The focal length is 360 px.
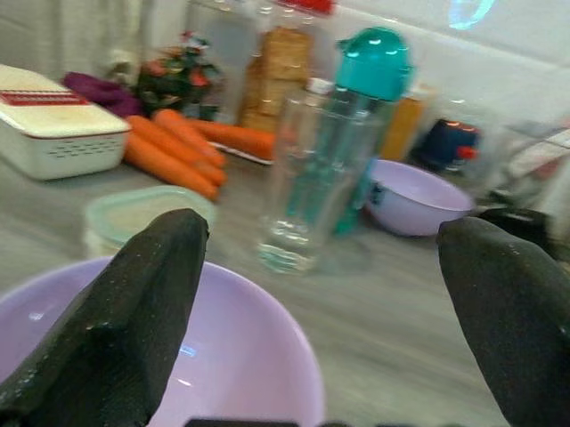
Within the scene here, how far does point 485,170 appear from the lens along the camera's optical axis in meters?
0.531

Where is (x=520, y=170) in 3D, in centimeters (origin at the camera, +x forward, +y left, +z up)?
(49.6, -32.6, 5.2)

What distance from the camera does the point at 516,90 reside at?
53.5cm

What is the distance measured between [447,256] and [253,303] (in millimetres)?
117

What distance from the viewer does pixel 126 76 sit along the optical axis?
746mm

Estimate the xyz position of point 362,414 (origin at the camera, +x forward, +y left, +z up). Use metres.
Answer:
(0.211, -0.045, -0.122)

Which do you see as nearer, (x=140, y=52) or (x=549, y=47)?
(x=549, y=47)

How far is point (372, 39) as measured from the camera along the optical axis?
1.063ft

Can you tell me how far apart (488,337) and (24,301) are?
164mm

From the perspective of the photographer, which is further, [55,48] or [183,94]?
[55,48]

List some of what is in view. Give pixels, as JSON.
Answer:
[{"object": "bowl", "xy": [233, 358]}]

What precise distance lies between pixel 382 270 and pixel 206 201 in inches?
7.43

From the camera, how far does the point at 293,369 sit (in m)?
0.164

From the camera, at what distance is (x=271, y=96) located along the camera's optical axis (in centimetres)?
54.9

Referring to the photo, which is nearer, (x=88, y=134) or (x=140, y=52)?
(x=88, y=134)

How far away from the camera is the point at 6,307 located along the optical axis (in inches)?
5.45

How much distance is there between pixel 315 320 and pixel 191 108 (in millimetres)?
405

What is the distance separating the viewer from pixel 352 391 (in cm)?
22.4
